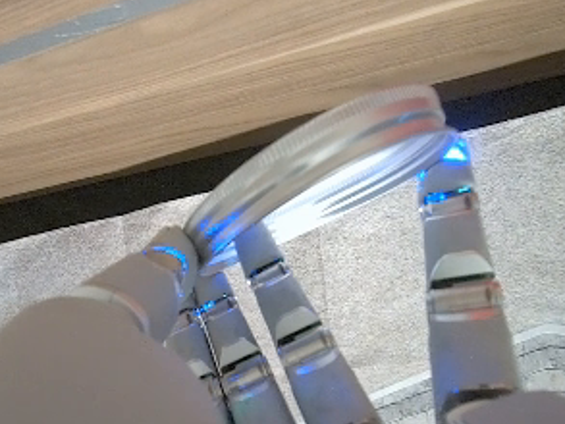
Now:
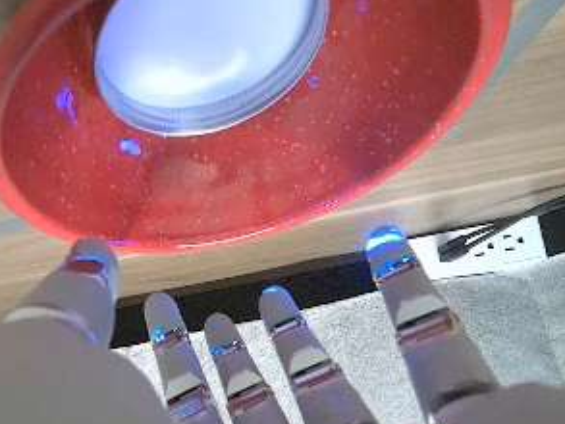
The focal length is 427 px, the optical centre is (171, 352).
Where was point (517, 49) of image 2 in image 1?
out of view
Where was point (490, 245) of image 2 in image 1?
out of view
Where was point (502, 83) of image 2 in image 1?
out of view
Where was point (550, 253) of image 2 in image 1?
out of view
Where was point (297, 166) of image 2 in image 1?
out of view
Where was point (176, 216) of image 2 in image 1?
out of view
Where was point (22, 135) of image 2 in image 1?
out of view
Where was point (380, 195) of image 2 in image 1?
out of view
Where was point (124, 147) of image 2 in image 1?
out of view
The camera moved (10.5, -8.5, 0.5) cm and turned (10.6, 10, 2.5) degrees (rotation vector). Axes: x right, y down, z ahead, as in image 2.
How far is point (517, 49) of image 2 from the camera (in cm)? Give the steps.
Match in image 1: out of view, so can't triangulate
Depth by eye ≈ 20.1 cm
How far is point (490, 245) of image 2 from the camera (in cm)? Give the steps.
Match in image 1: out of view, so can't triangulate
Depth by eye ≈ 44.3 cm
